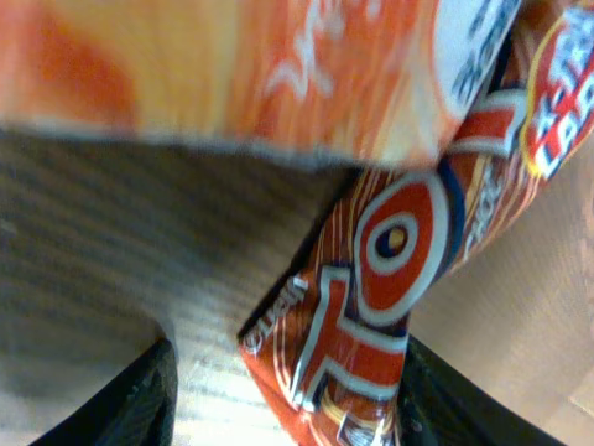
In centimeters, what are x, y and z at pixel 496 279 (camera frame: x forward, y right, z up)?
(20.5, 9.9, -2.8)

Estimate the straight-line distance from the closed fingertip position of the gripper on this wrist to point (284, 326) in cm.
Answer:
1.1

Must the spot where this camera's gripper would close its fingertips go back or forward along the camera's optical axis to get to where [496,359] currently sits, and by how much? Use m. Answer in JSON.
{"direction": "forward", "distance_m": 0.185}

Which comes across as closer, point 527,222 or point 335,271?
point 335,271

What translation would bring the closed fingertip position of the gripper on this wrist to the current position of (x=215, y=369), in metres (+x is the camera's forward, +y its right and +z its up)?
(0.015, -0.016, -0.006)

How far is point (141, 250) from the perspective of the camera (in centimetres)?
7.9

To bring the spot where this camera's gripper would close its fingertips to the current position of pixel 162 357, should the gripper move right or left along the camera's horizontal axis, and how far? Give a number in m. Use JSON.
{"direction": "left", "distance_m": 0.024}

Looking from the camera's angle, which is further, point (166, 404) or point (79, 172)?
point (166, 404)

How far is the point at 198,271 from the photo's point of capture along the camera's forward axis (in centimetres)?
9.0

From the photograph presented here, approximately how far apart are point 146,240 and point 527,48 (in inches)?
3.39

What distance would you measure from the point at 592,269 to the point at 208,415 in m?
0.320

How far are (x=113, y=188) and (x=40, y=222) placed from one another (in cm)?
1.3

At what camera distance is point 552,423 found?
2.043 feet

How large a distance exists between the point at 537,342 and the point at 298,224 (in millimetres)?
310

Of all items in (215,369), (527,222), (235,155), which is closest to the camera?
(235,155)

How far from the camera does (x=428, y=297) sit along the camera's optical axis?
16.9 cm

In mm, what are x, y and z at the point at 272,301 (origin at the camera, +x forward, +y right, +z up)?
(110, -7, -22)

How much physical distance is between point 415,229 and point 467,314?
141 millimetres

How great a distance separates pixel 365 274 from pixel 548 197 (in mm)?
150

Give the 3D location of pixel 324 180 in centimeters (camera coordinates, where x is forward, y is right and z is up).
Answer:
(10.0, 0.7, 1.1)

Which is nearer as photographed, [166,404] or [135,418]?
[135,418]

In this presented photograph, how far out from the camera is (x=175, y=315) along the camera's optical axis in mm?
92

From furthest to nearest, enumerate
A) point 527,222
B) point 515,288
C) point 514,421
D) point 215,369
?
1. point 515,288
2. point 527,222
3. point 215,369
4. point 514,421

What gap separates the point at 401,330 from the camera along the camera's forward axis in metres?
0.083

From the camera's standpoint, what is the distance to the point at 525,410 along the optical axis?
44.9 cm

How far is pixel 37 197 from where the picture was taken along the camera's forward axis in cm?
6.3

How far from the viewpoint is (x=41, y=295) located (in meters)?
0.070
